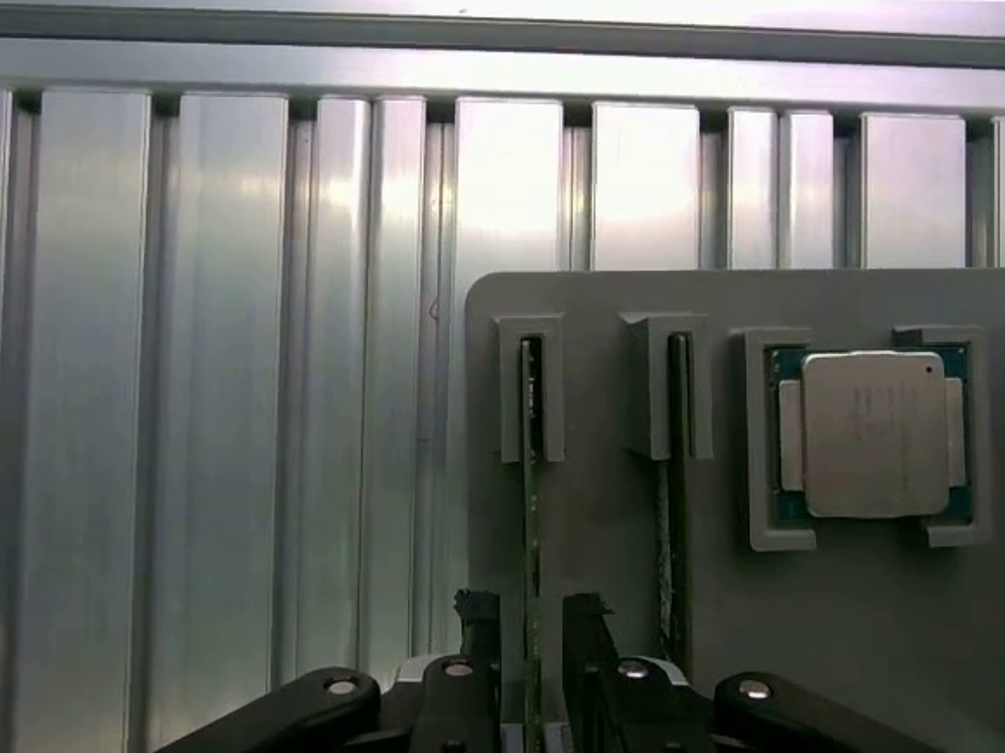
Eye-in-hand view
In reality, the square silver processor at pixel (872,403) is 1.5 in wide.
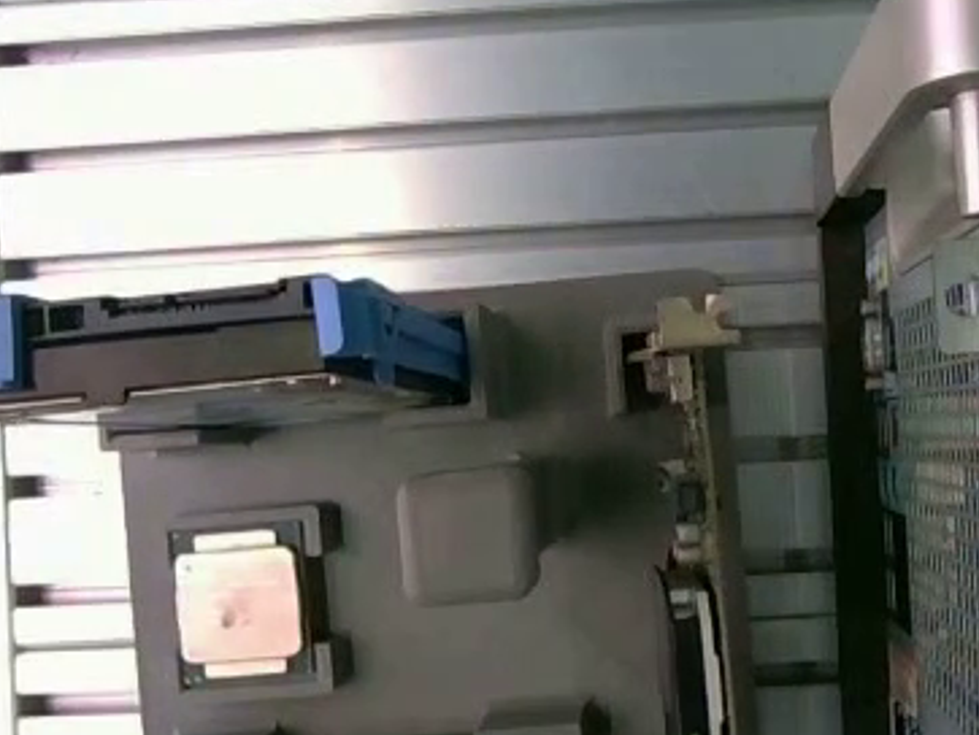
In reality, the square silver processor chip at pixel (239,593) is 1.7 in wide.
